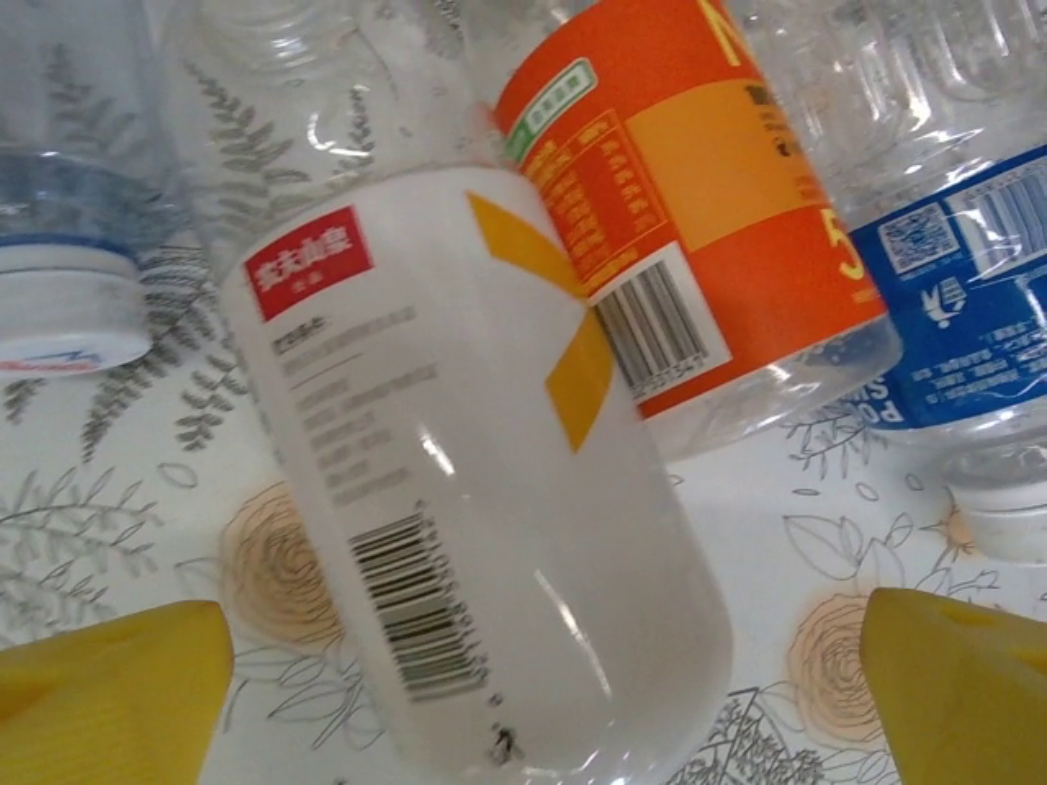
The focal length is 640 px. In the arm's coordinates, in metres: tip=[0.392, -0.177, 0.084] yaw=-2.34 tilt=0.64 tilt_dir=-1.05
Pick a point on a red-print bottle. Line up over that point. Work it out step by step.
Red-print bottle: at (732, 295)
Going straight down, the gripper lands at: (541, 626)
Offset right in the image ~ 0.036 m
Offset up in the image ~ 0.053 m
Image right, in the arm's axes = (cos(yaw), sin(yaw)) = (cos(-2.34), sin(-2.34)) = (-0.696, -0.718)
Image up, in the arm's axes = (-sin(yaw), cos(yaw)) = (0.718, -0.696)
Move = offset right * image right + offset up * image up = 0.036 * (-0.696, -0.718) + 0.053 * (0.718, -0.696) = (0.013, -0.063) m
New position = tip + move = (0.392, -0.177) + (0.013, -0.063) = (0.405, -0.240) m
Length of the move = sqrt(0.013**2 + (-0.063)**2) = 0.064 m
Lined up already (within 0.02 m)? 0.064 >= 0.02, so no
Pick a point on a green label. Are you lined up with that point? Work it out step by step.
Green label: at (576, 80)
Going straight down, the gripper lands at: (541, 626)
Offset right in the image ~ 0.011 m
Offset up in the image ~ 0.098 m
Image right, in the arm's axes = (cos(yaw), sin(yaw)) = (cos(-2.34), sin(-2.34)) = (-0.696, -0.718)
Image up, in the arm's axes = (-sin(yaw), cos(yaw)) = (0.718, -0.696)
Move = offset right * image right + offset up * image up = 0.011 * (-0.696, -0.718) + 0.098 * (0.718, -0.696) = (0.063, -0.076) m
New position = tip + move = (0.392, -0.177) + (0.063, -0.076) = (0.455, -0.253) m
Length of the move = sqrt(0.063**2 + (-0.076)**2) = 0.099 m
Lined up (within 0.02 m)? 0.099 >= 0.02, so no
